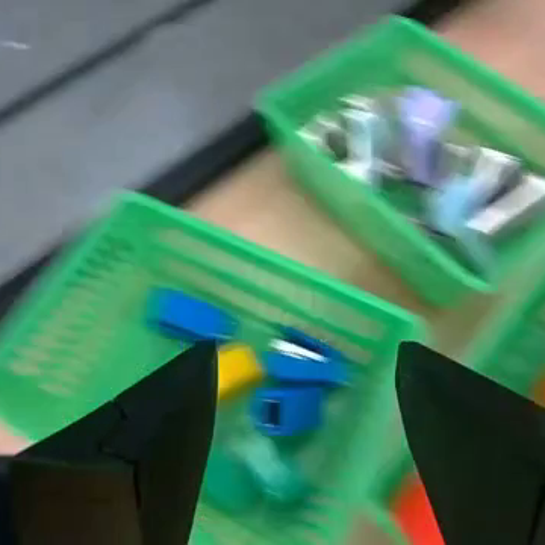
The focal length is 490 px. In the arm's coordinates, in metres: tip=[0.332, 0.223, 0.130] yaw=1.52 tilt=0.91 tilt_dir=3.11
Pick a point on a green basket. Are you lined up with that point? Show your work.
Green basket: at (395, 58)
Going straight down, the gripper lands at: (291, 469)
Gap right in the image ≈ 0.070 m
Gap up in the image ≈ 0.230 m
Image right, in the arm's axes = (cos(yaw), sin(yaw)) = (cos(1.52), sin(1.52)) = (0.051, 0.999)
Image up, in the arm's axes = (-sin(yaw), cos(yaw)) = (-0.999, 0.051)
Move = gap right * image right + gap up * image up = 0.070 * (0.051, 0.999) + 0.230 * (-0.999, 0.051) = (-0.226, 0.082) m
New position = tip + move = (0.332, 0.223) + (-0.226, 0.082) = (0.106, 0.305) m
Length of the move = sqrt((-0.226)^2 + 0.082^2) = 0.240 m
Lined up (within 0.02 m)? 0.240 >= 0.02, so no
